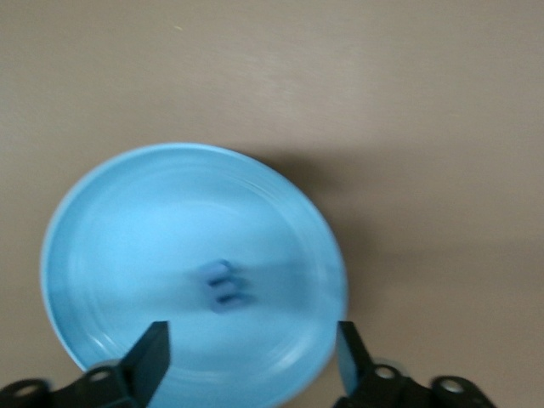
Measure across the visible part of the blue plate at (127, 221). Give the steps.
Actual size ≈ 19.5 cm
Edges: (40, 275), (344, 275)
Size in the image = 344 - 40 = 304 px
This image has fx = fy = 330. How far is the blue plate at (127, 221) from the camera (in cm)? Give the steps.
Depth = focal length · actual size / size in the image = 330 · 19.5 / 304 = 21.2 cm
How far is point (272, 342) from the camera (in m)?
0.237
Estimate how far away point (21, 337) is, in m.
0.252
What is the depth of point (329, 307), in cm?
21.6
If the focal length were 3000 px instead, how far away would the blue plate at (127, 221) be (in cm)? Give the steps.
Depth = focal length · actual size / size in the image = 3000 · 19.5 / 304 = 192.4 cm
